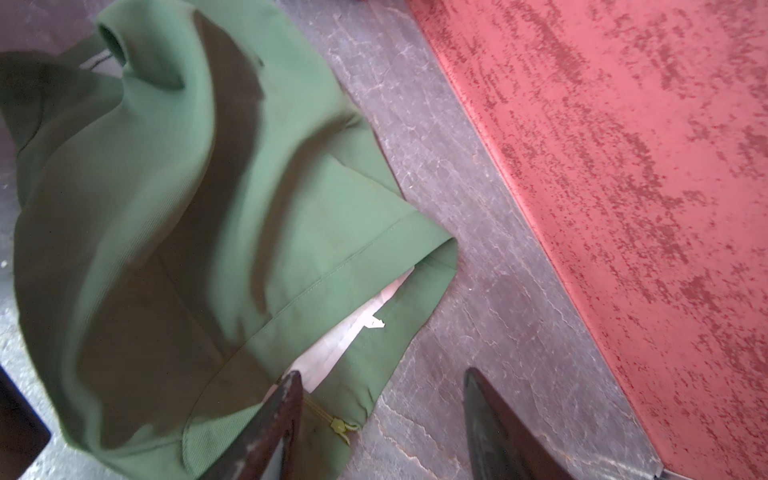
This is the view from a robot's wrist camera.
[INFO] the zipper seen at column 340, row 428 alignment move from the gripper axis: 3.2 centimetres to the left, 13.9 centimetres down
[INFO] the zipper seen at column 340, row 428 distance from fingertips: 15.7 centimetres
